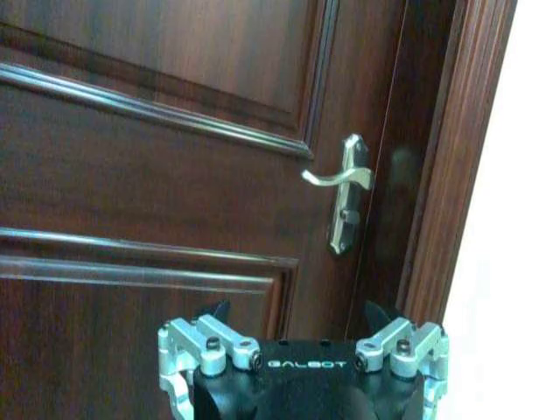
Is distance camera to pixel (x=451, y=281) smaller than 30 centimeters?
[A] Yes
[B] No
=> [B] No
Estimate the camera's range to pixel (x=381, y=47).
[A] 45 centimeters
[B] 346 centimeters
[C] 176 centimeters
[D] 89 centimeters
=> [A] 45 centimeters
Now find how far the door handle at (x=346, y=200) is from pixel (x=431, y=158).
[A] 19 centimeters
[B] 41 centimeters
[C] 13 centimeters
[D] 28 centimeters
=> [C] 13 centimeters
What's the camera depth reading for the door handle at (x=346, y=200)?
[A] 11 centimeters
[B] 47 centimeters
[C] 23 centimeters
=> [B] 47 centimeters
